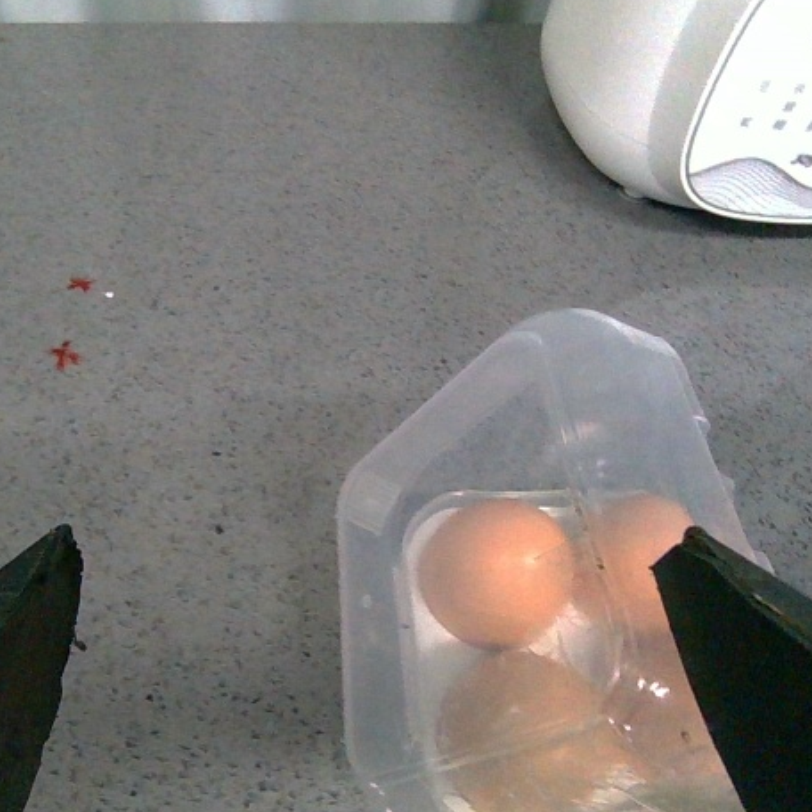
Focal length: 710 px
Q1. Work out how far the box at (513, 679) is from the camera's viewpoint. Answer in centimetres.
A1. Estimated at 17.5 centimetres.

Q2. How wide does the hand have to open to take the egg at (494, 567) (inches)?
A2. About 1.6 inches, judging by the image.

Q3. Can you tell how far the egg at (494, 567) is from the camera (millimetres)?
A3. 191 millimetres, roughly.

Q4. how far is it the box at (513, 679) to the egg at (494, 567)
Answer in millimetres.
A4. The distance is about 29 millimetres.

